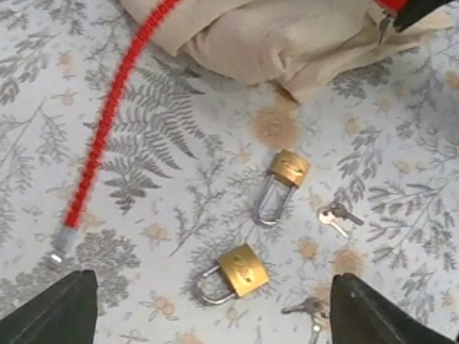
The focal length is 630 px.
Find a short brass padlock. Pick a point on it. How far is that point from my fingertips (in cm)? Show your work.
Where the fingertips would meet: at (213, 281), depth ≈ 14.9 cm
Short brass padlock: at (243, 272), depth ≈ 51.2 cm
Ahead = object depth - fingertip depth = 51.2 - 14.9 = 36.3 cm
Right of the fingertips ≈ 1.9 cm
Down from the fingertips ≈ 3.8 cm
Distance = √(ahead² + right² + down²) = √(36.3² + 1.9² + 3.8²) = 36.5 cm
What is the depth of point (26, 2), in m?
0.57
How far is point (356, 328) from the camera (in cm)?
12.0
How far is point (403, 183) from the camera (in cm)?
59.2
